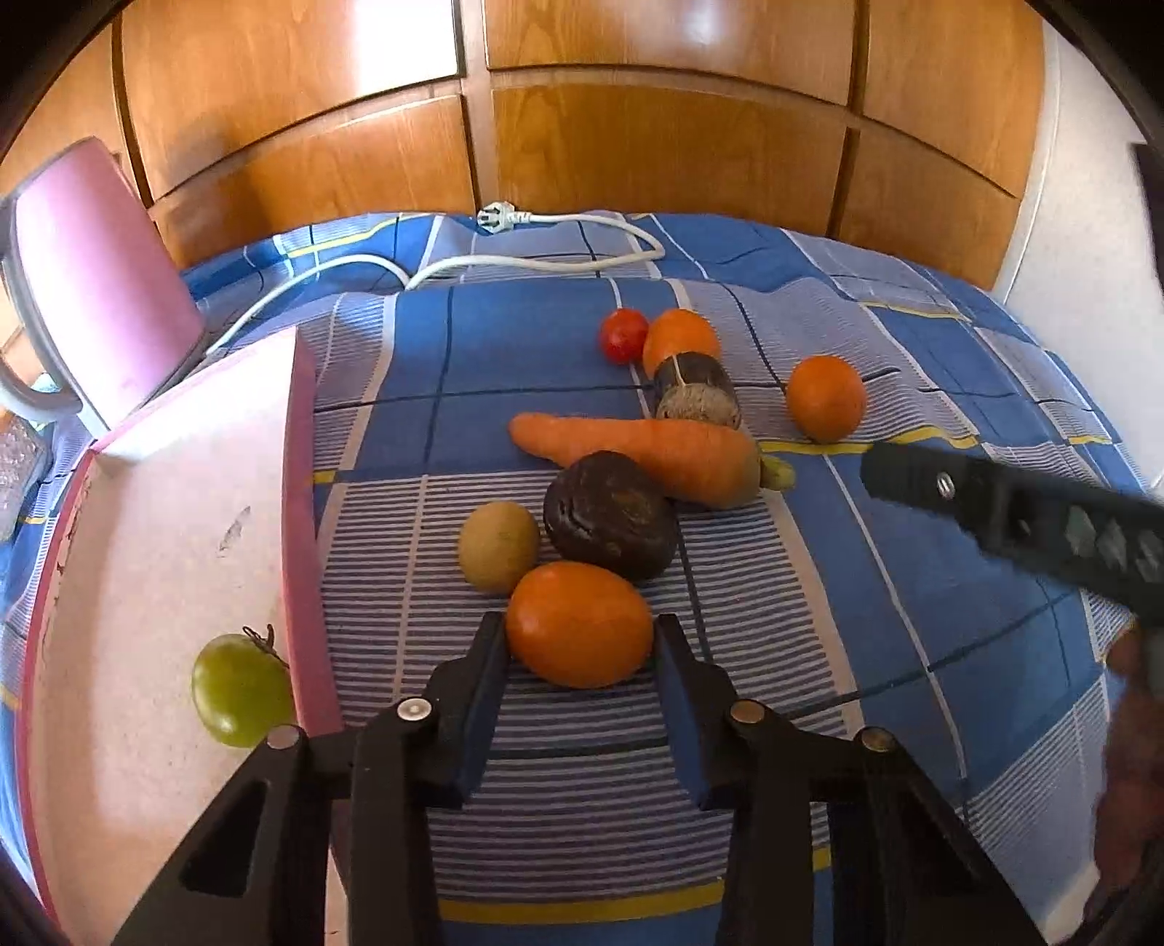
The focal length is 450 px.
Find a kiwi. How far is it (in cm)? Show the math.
Position in the image: (499, 546)
Opposite edges: (465, 580), (528, 511)
Size in pixels = sqrt((528 - 465)**2 + (580 - 511)**2) = 93 px
Actual size ~ 2.8 cm
Distance from the camera = focal length * actual size / size in pixels = 450 * 2.8 / 93 = 13.5 cm
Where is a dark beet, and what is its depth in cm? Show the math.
Position in the image: (610, 516)
Opposite edges: (546, 490), (677, 536)
Size in pixels = sqrt((677 - 546)**2 + (536 - 490)**2) = 139 px
Actual size ~ 4.1 cm
Distance from the camera = focal length * actual size / size in pixels = 450 * 4.1 / 139 = 13.3 cm
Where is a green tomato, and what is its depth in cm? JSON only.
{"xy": [241, 690], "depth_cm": 8.4}
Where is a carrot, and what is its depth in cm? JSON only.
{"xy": [641, 447], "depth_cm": 14.7}
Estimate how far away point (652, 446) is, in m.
0.146
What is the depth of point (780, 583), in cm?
13.7
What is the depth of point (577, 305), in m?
0.232
